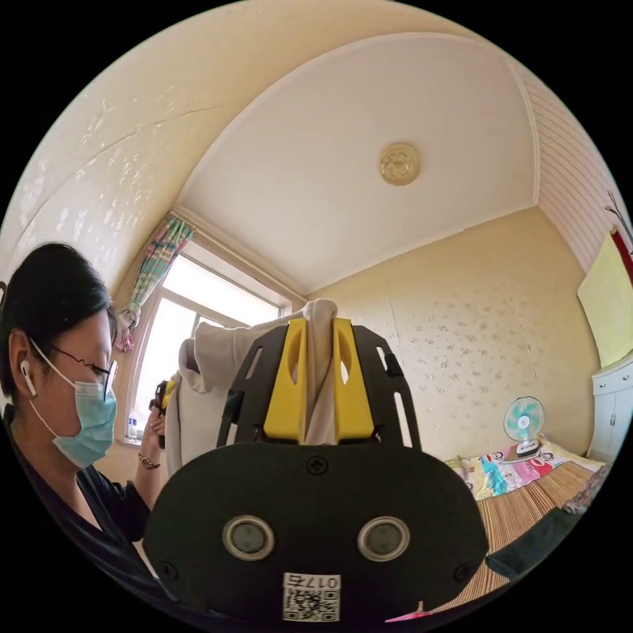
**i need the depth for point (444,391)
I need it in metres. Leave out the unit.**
1.51

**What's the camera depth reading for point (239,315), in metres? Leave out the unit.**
2.28

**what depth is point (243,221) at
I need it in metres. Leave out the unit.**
1.86

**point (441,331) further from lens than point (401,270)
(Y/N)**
N

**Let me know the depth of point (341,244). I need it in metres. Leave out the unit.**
2.23

